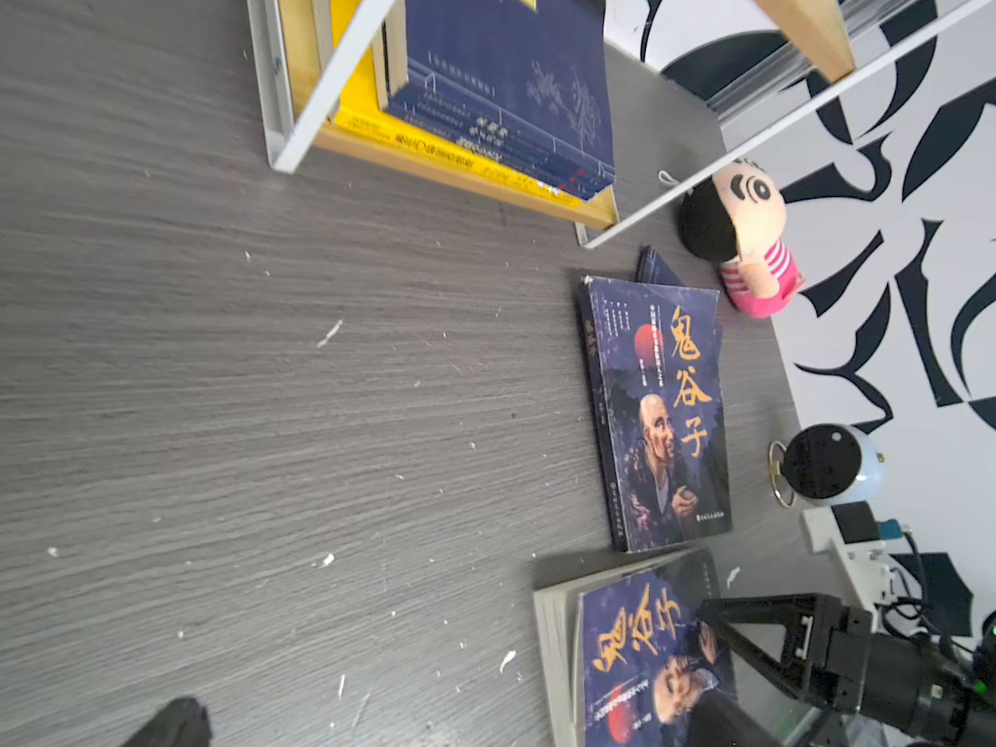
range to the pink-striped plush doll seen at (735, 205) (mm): 554
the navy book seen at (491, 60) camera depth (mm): 314
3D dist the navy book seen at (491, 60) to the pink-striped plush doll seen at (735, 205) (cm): 36
